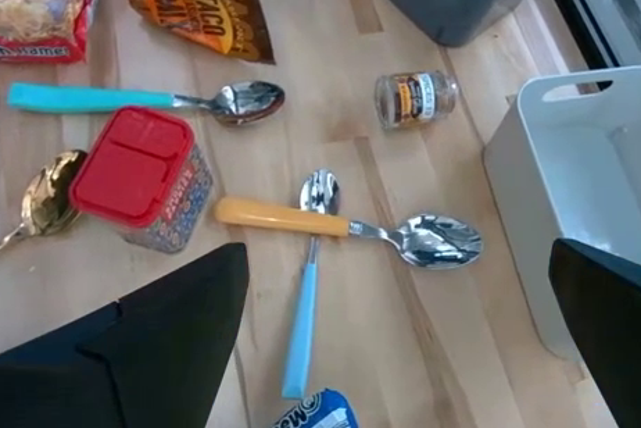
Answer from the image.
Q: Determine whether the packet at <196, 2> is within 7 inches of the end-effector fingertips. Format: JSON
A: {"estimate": false}
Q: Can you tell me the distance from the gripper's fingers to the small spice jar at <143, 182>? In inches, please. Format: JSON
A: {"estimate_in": 7.5}
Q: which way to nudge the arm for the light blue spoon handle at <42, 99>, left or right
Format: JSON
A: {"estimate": "left"}
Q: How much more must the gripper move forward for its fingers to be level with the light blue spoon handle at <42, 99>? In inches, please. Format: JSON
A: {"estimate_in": 8.9}
